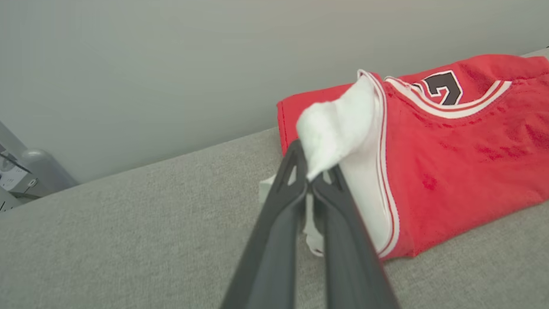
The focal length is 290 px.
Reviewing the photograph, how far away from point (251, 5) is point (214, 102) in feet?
0.578

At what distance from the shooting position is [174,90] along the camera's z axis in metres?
0.467

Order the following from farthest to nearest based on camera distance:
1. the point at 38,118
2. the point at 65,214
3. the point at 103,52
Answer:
the point at 38,118
the point at 103,52
the point at 65,214

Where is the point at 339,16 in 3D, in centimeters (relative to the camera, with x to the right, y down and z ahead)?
(10.3, -22.0, 43.3)

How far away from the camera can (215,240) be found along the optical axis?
0.222 meters

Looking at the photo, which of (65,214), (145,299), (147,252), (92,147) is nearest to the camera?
(145,299)

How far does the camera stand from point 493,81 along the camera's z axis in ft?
0.988

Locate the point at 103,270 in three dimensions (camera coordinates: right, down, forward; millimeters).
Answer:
(-121, 82, 217)

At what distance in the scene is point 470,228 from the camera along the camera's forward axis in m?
0.206

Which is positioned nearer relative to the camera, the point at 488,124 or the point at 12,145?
the point at 488,124

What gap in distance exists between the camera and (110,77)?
1.404 ft

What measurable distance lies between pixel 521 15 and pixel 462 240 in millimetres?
601

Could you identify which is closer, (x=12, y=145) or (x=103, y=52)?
(x=103, y=52)

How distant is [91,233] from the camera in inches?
9.51

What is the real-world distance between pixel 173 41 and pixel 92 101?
0.163 meters

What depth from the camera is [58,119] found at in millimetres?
462

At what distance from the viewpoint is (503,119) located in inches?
10.58

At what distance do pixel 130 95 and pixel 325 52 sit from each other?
324mm

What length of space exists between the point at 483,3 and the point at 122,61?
62.6 centimetres

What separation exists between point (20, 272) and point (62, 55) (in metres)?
0.292

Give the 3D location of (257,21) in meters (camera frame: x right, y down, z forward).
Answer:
(-0.025, -0.196, 0.411)

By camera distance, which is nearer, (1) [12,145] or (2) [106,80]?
(2) [106,80]

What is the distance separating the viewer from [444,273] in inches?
7.37
